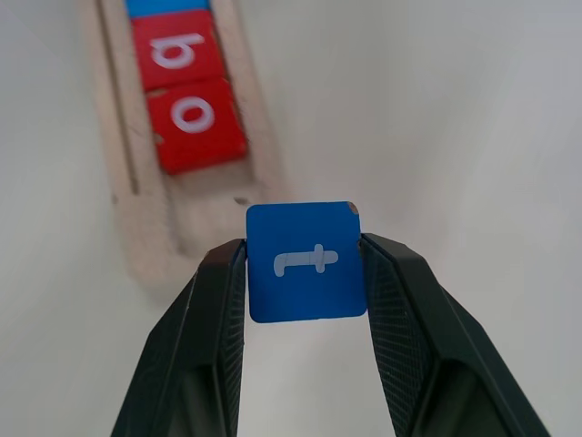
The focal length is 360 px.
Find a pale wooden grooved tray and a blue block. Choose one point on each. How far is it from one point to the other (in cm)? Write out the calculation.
Pale wooden grooved tray: pixel (173, 218), depth ≈ 13.4 cm
Blue block: pixel (306, 272), depth ≈ 9.5 cm
Offset across the image ≈ 4.9 cm
Depth offset = 13.4 − 9.5 = 3.9 cm
Distance = √(offset across the image² + depth offset²) = √(4.9² + 3.9²) = 6.3 cm
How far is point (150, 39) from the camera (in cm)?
14.1
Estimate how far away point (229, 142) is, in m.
0.136
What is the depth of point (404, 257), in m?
0.076
